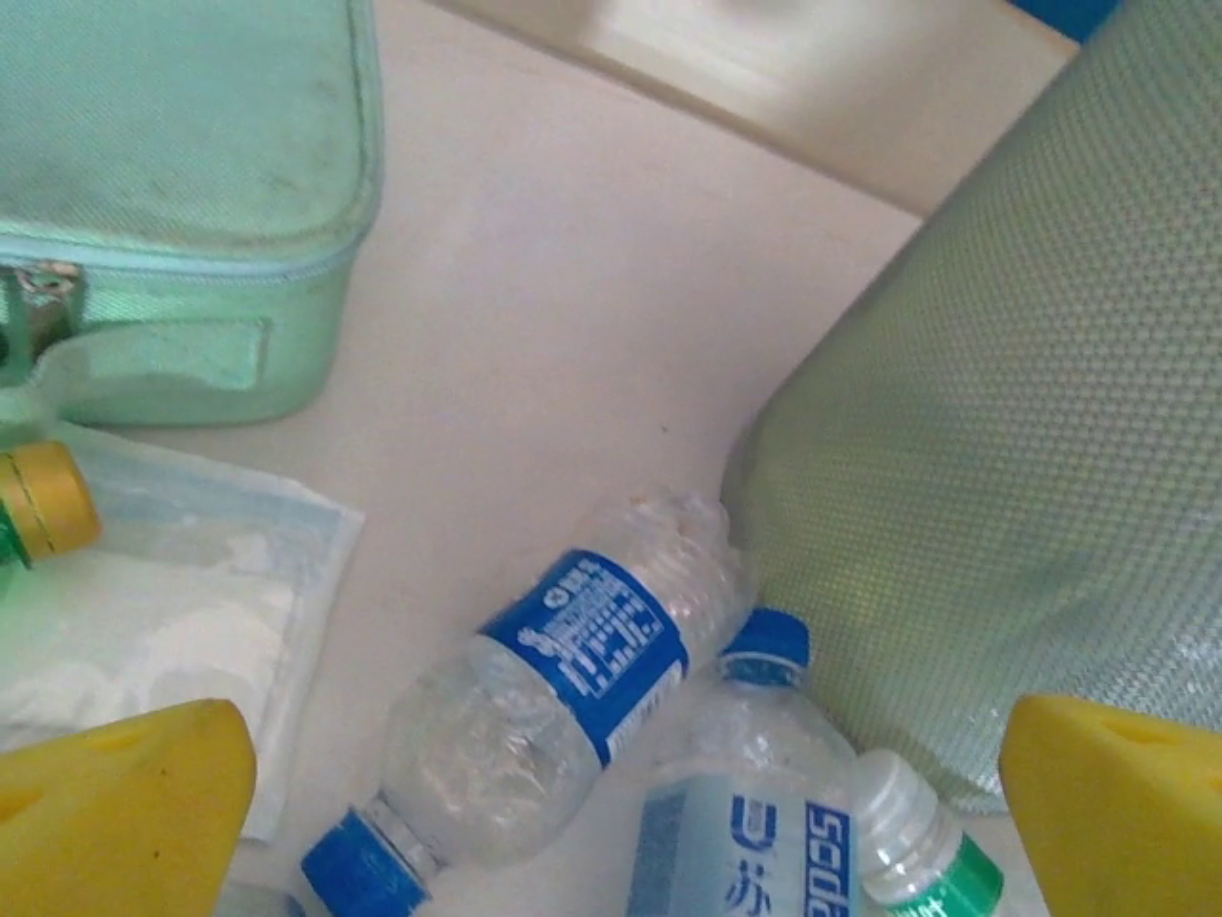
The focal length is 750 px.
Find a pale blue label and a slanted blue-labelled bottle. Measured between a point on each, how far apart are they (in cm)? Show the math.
Pale blue label: at (728, 849), depth ≈ 20.2 cm
Slanted blue-labelled bottle: at (503, 740), depth ≈ 19.4 cm
Offset across the image ≈ 6.8 cm
Depth offset = 20.2 - 19.4 = 0.8 cm
Total distance = √(offset across the image² + depth offset²) = √(6.8² + 0.8²) = 6.8 cm
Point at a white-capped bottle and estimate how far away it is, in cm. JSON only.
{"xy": [923, 868], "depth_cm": 24.1}
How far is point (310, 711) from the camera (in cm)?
22.4
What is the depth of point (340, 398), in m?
0.281
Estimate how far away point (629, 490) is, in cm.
31.6
